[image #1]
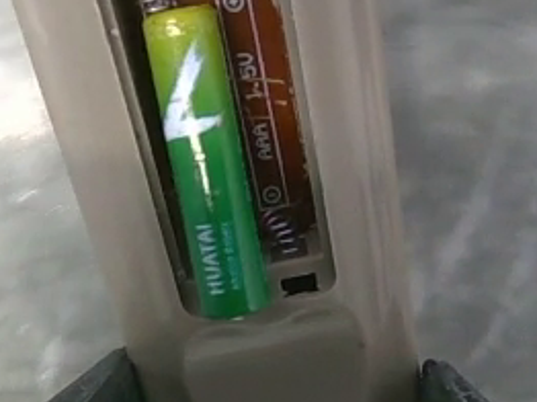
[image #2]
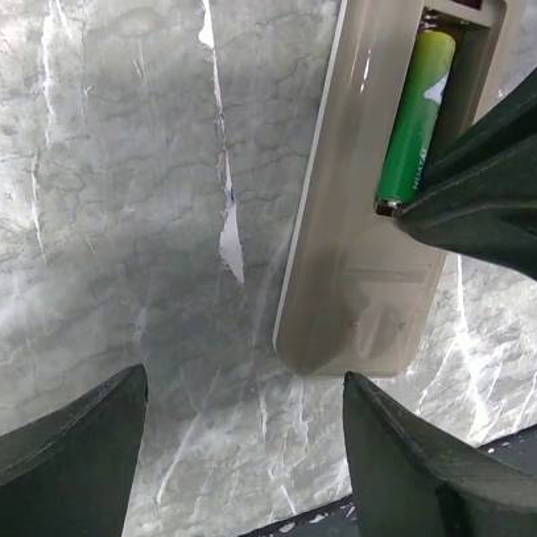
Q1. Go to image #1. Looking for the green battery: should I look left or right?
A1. Left

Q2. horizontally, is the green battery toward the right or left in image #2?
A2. Right

